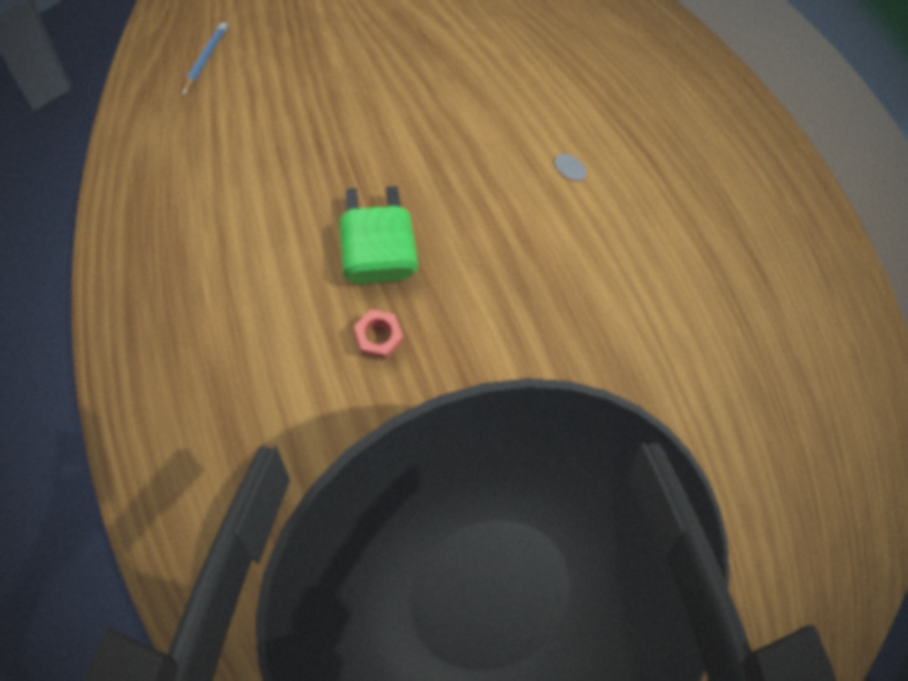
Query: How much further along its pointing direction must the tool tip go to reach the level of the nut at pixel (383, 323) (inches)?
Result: 3.8 inches
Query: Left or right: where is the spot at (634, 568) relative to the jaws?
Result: Right
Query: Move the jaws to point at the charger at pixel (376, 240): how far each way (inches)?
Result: 1.5 inches to the left / 1.0 inches up
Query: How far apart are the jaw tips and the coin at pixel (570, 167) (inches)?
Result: 9.1 inches
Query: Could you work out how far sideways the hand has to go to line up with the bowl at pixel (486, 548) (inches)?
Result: 0.5 inches to the right
